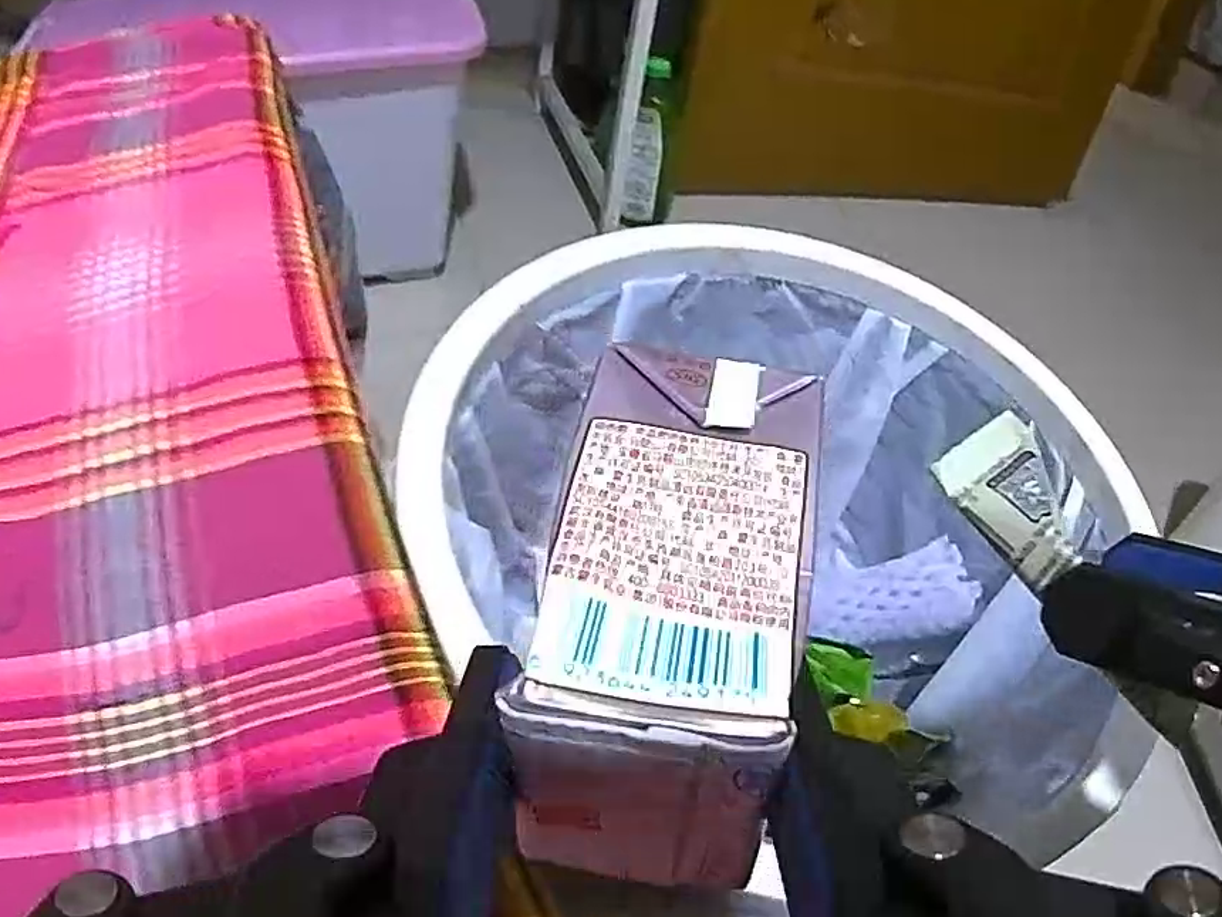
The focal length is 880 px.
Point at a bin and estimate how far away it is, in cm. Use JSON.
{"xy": [1096, 451], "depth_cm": 28.2}
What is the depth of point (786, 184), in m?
1.272
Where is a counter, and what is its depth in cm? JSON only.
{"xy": [114, 444], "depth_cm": 17.8}
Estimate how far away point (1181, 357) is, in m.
1.236
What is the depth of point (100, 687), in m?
0.139
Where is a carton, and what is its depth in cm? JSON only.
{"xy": [675, 572], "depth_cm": 10.9}
